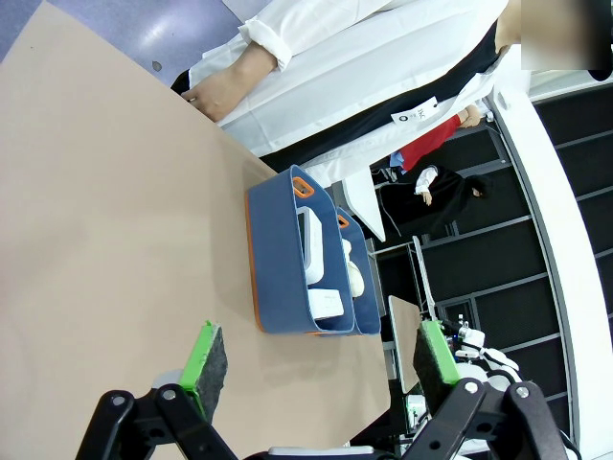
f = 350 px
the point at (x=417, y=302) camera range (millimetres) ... 4895
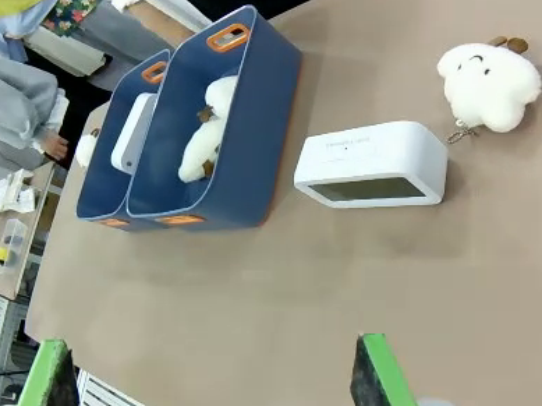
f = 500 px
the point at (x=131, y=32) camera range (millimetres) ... 2361
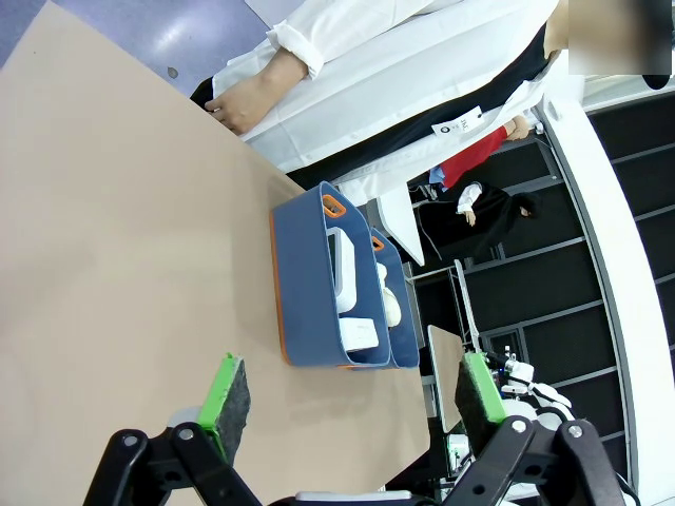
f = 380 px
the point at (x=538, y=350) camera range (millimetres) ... 4351
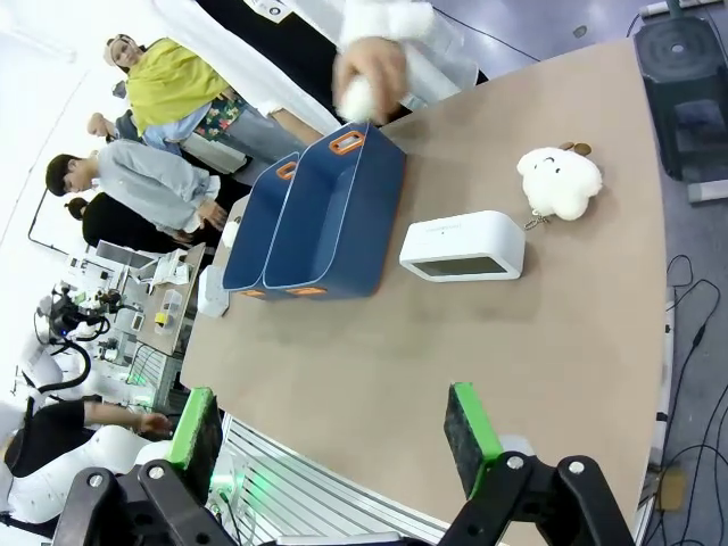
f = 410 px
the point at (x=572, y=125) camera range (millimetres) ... 426
